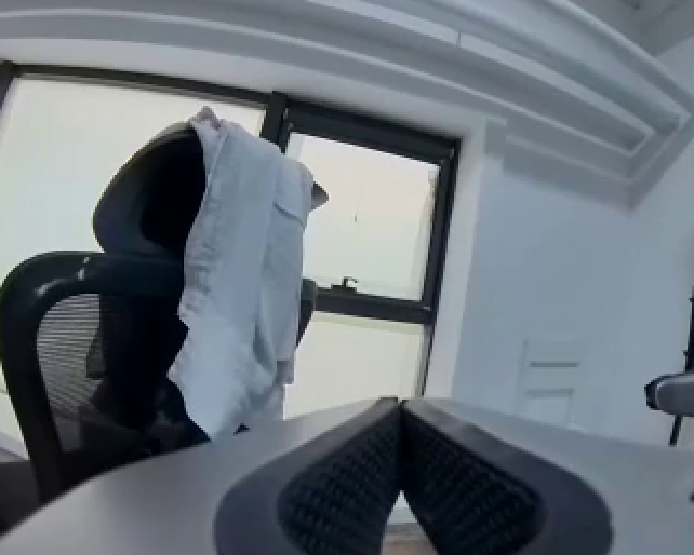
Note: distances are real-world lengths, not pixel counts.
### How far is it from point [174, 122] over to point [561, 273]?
approx. 6.6 feet

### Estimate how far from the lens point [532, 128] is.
approx. 4.4 feet

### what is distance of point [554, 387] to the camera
approx. 4.4 feet

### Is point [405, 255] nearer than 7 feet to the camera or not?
yes

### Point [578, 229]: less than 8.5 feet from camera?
yes

